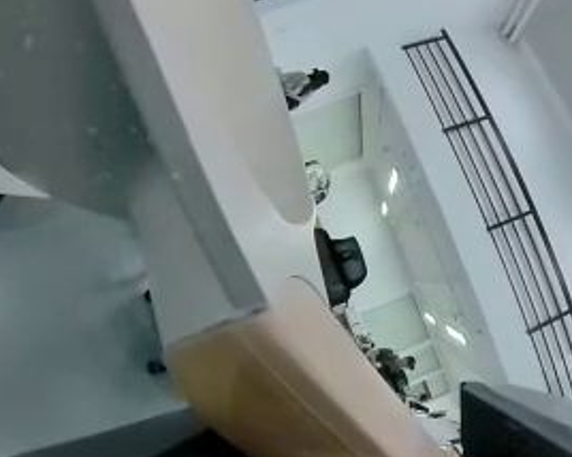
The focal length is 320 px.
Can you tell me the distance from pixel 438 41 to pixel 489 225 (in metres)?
2.703

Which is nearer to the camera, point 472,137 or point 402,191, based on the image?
point 472,137

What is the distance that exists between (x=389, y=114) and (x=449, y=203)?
1581mm

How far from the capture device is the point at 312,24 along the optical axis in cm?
341.9

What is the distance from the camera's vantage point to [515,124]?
340.5 centimetres

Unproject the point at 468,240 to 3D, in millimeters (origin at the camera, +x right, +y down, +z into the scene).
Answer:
(2123, 143, 3374)

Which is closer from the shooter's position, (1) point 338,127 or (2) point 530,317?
(2) point 530,317

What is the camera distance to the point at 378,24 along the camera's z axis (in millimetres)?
3549

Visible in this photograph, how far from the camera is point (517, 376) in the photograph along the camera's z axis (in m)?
3.060

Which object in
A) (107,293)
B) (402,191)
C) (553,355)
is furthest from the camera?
(402,191)

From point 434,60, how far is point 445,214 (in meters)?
2.184

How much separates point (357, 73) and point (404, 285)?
15.778 feet

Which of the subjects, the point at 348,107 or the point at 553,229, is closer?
the point at 553,229

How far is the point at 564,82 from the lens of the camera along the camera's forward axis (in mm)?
3144

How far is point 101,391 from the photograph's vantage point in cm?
111.0

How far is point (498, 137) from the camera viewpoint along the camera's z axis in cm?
342.8

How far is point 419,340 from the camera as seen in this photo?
6.847 metres

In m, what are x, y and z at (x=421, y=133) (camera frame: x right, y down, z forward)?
(1.651, -1.219, 3.698)

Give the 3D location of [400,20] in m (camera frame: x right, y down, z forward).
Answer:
(1.313, -2.692, 3.510)

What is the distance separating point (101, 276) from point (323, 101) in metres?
4.506

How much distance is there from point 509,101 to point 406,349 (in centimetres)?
578.6

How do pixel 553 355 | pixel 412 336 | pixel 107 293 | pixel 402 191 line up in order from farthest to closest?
pixel 412 336, pixel 402 191, pixel 553 355, pixel 107 293

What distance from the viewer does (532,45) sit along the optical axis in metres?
3.447
